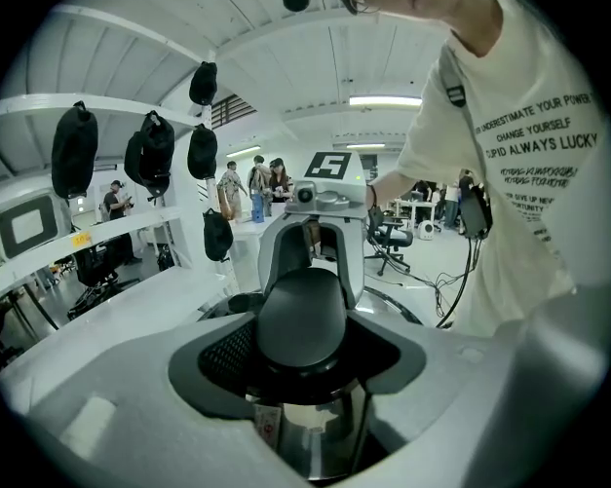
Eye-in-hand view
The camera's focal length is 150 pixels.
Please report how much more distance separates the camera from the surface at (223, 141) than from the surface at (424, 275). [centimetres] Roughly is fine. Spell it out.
One hundred eighty-five centimetres
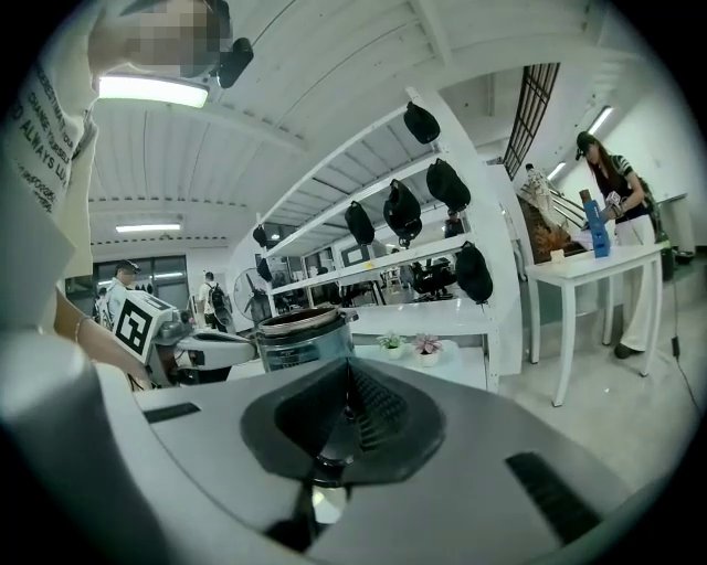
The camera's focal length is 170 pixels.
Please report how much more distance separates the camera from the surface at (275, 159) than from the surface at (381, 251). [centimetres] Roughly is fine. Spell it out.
Seventy-seven centimetres
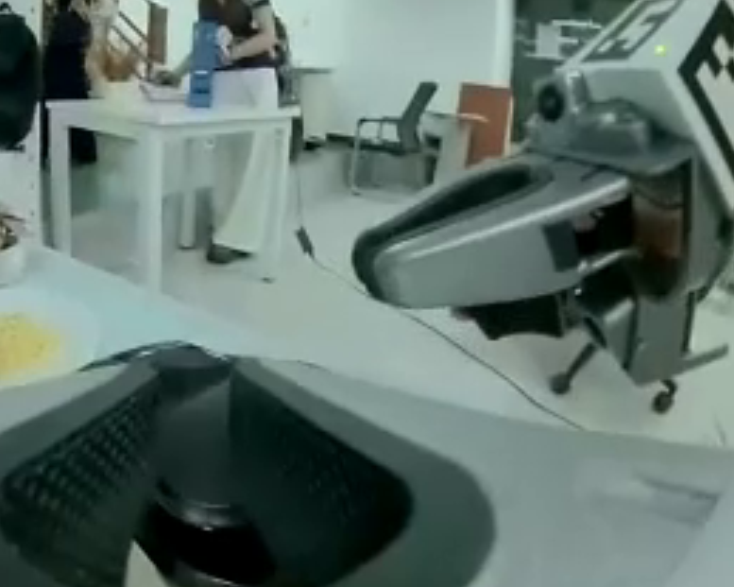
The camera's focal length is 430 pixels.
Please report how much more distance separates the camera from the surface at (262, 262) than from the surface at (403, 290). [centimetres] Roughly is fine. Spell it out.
One hundred eighty-four centimetres
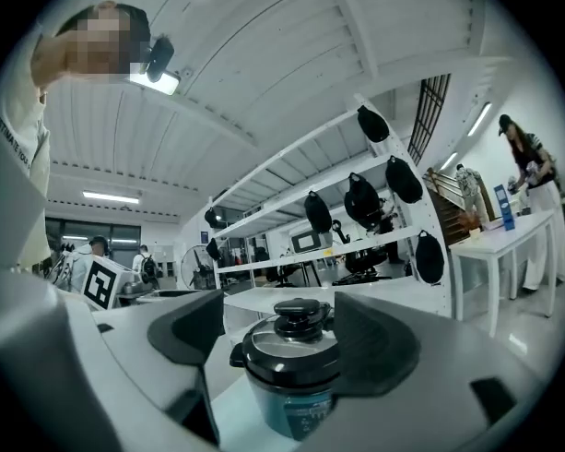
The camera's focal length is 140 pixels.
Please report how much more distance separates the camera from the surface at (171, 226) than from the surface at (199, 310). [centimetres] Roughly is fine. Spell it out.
Three hundred eighty centimetres
